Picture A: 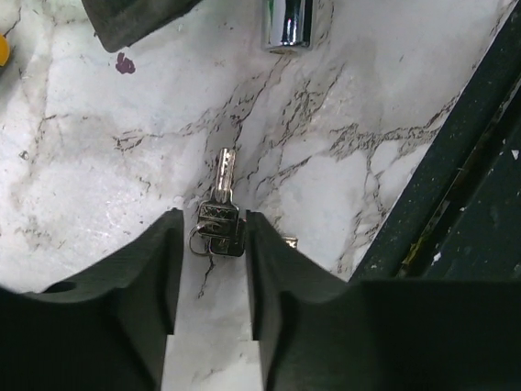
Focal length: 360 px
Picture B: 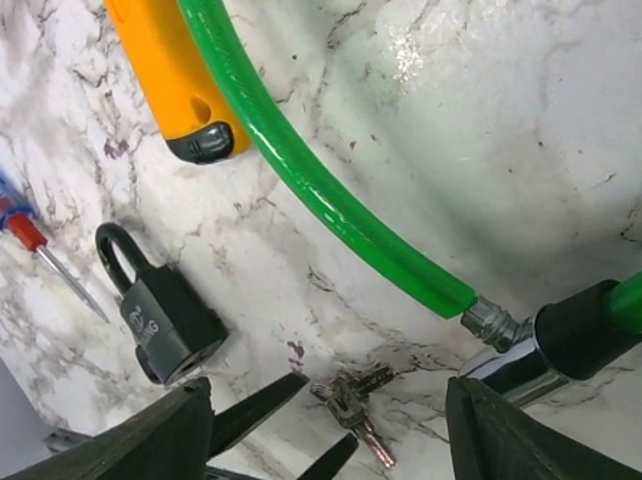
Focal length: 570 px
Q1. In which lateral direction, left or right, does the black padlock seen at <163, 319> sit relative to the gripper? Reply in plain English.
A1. That's left.

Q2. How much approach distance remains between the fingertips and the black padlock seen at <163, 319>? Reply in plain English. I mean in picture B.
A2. Roughly 0.095 m ahead of the tips.

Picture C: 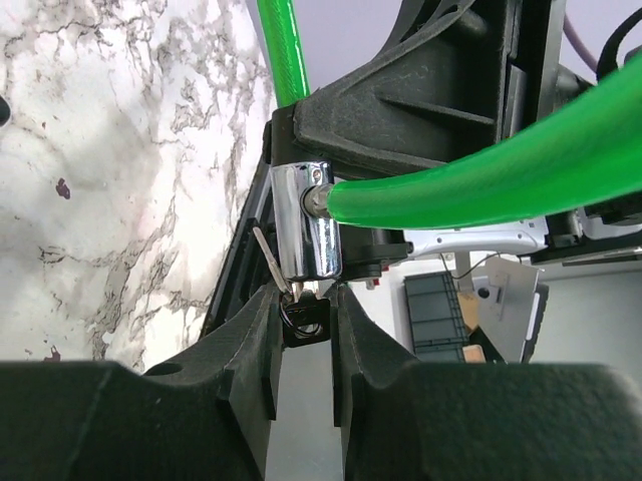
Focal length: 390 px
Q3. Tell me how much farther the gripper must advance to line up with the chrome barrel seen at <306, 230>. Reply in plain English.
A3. 0.006 m.

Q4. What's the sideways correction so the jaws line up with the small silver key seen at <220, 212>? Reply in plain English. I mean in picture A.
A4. Estimate: 0.002 m to the right.

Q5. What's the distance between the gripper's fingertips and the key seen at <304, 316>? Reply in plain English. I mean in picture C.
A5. It measures 0.013 m.

